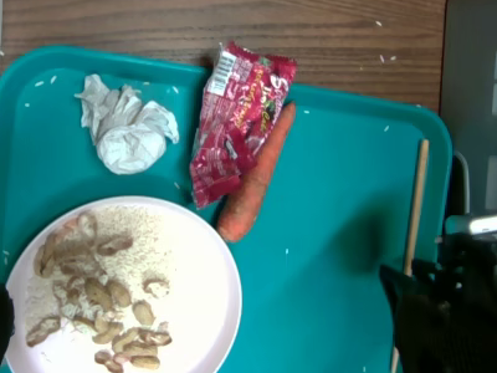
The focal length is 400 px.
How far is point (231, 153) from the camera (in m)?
0.324
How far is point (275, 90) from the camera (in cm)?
32.2
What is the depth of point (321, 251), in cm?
38.1
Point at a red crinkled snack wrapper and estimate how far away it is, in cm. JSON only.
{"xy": [249, 83], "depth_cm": 31.7}
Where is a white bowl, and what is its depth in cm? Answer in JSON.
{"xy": [59, 361], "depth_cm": 31.8}
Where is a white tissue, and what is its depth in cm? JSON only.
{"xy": [131, 127], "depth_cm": 29.8}
